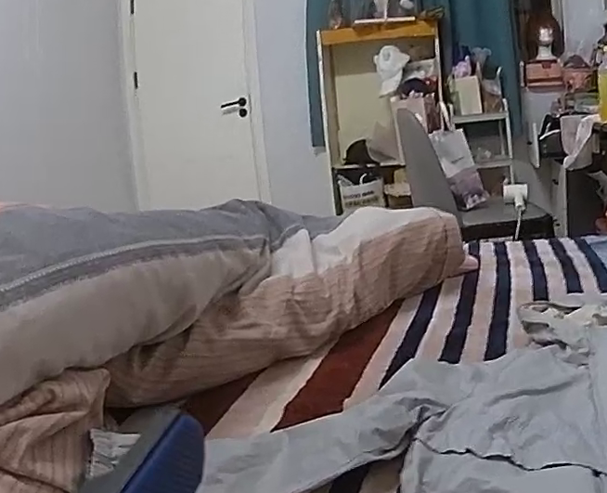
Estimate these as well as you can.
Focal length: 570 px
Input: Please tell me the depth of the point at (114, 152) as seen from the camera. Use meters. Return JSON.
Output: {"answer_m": 3.557}
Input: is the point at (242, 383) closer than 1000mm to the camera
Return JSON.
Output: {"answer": true}
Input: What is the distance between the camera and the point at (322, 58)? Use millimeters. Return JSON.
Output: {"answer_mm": 2995}
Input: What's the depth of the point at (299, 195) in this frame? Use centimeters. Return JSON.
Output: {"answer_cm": 338.8}
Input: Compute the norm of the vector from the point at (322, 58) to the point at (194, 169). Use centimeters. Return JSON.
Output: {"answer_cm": 110.3}
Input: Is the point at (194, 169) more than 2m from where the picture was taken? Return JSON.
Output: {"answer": true}
